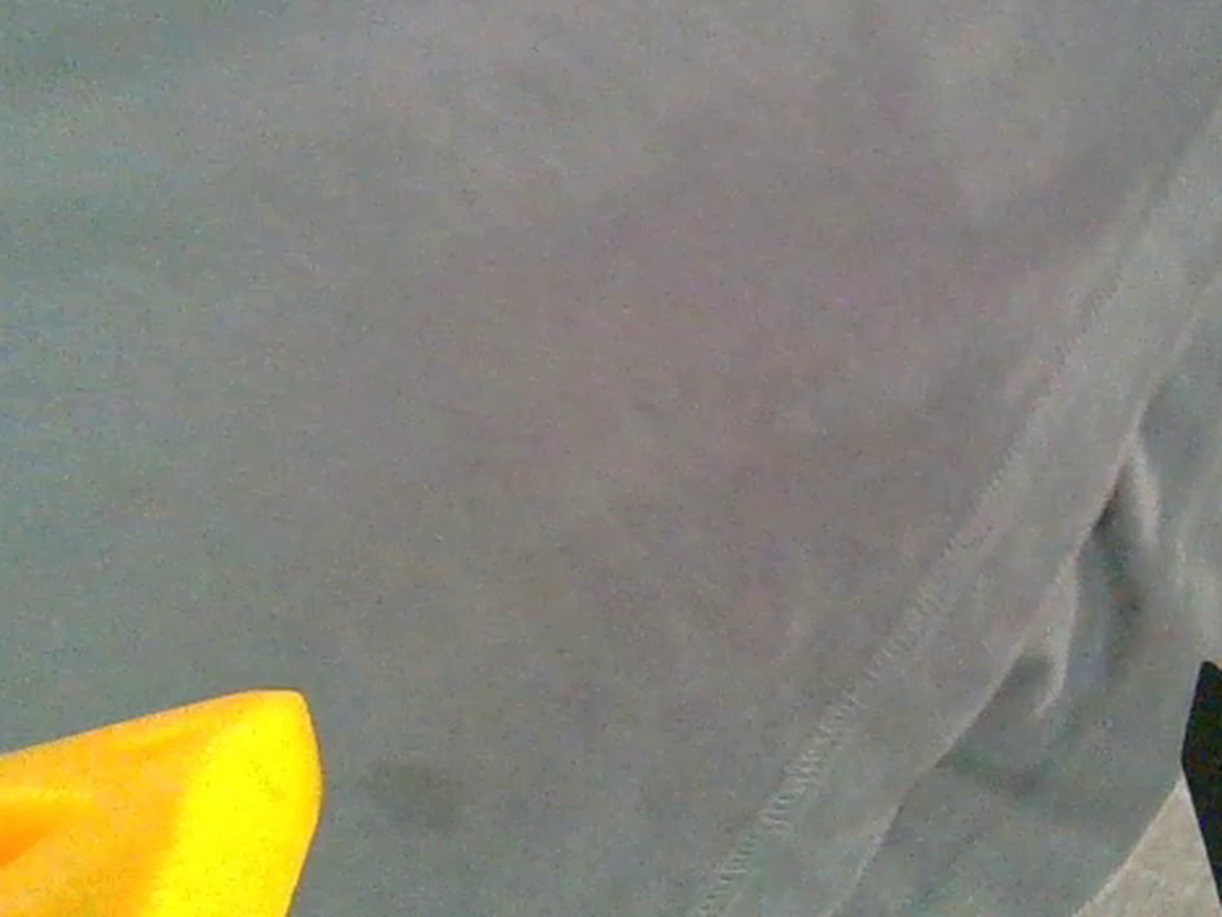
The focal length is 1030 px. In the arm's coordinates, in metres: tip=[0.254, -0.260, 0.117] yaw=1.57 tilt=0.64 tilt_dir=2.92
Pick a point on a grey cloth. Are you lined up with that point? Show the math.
Grey cloth: pixel (639, 253)
Going straight down, the gripper lands at: (668, 614)
Error right in the image ≈ -0.005 m
Error up in the image ≈ 0.068 m
Image right, in the arm's axes = (cos(yaw), sin(yaw)) = (cos(1.57), sin(1.57)) = (0.001, 1.000)
Image up, in the arm's axes = (-sin(yaw), cos(yaw)) = (-1.000, 0.001)
Move = error right × image right + error up × image up = -0.005 × (0.001, 1.000) + 0.068 × (-1.000, 0.001) = (-0.068, -0.005) m
Goal = tip + move = (0.254, -0.260) + (-0.068, -0.005) = (0.186, -0.265) m
Distance to move = √((-0.068)² + (-0.005)²) = 0.068 m
Lined up (within 0.02 m)? 0.068 ≥ 0.02, so no
